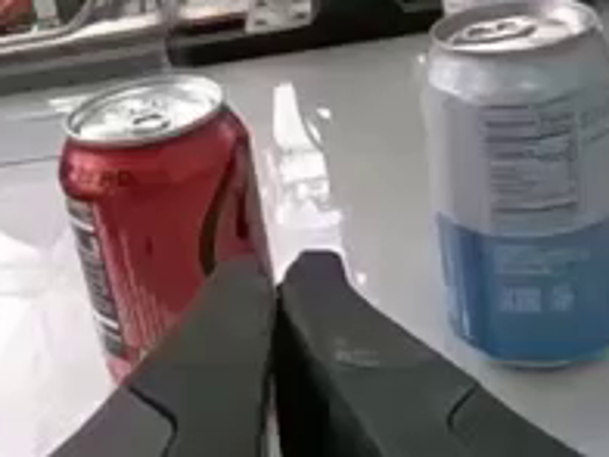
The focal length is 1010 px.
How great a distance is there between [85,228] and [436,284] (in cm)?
17.9

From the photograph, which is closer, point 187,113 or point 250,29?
point 187,113

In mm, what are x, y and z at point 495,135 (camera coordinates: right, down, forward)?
(60, -31, 334)

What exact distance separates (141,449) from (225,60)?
72.6cm

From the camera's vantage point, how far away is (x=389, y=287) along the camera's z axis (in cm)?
45.3

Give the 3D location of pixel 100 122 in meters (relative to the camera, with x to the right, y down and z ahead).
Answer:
(-0.067, -0.035, 0.325)

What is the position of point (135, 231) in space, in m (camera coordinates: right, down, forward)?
(-0.055, 0.001, 0.318)

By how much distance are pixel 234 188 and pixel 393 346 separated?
24.5cm

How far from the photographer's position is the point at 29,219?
1.857ft

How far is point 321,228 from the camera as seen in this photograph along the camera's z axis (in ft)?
1.669

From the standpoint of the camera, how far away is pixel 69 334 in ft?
1.482

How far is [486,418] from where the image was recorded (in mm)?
73

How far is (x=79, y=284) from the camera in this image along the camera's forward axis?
1.610 ft

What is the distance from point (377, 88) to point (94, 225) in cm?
37.6

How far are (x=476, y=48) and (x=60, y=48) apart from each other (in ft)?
1.697

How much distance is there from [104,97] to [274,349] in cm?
26.9

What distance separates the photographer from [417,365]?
8.1cm

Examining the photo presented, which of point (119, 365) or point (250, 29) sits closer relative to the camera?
point (119, 365)

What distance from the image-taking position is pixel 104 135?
0.318 meters

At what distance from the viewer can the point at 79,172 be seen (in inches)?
12.50
